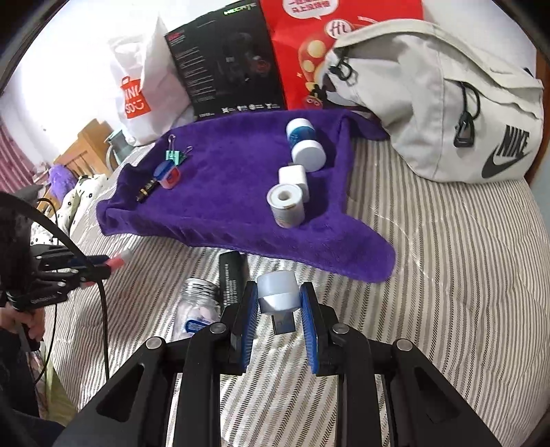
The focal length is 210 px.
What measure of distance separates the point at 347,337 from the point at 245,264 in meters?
0.132

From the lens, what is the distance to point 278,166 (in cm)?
24.8

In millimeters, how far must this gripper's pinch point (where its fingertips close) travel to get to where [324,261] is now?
48

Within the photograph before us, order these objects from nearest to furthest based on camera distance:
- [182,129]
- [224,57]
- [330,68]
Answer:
[330,68]
[224,57]
[182,129]

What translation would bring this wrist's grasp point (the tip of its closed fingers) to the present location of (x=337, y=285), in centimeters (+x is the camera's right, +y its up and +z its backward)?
(4.5, -0.4, -3.1)

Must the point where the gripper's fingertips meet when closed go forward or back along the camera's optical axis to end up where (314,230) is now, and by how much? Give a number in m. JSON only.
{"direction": "forward", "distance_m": 0.021}

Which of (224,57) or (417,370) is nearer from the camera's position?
(417,370)

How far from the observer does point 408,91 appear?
0.479 ft

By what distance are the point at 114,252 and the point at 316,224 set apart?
286mm

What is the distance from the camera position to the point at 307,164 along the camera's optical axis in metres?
0.223

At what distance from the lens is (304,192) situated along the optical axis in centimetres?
19.7

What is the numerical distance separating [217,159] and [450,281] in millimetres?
322

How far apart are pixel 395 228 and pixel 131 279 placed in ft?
0.967

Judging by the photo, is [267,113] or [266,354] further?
[267,113]

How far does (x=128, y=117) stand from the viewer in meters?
0.343

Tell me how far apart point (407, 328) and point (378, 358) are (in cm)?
9.2

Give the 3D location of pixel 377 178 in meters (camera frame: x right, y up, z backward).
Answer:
(0.111, 0.063, -0.215)

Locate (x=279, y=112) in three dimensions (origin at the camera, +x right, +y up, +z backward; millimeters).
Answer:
(1, 176, -272)

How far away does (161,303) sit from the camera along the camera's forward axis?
7.17 inches

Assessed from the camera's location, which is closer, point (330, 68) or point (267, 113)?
point (330, 68)

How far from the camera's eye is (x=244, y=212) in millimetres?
219

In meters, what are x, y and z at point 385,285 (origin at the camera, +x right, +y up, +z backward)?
(0.085, -0.041, -0.151)

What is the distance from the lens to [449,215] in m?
0.170

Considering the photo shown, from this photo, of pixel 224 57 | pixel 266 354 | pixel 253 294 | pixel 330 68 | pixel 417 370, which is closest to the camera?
pixel 417 370

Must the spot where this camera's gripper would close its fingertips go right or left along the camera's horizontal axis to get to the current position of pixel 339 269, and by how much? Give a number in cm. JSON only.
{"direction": "right", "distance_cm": 4.6}

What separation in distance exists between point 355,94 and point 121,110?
0.520 m

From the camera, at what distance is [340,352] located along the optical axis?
67mm
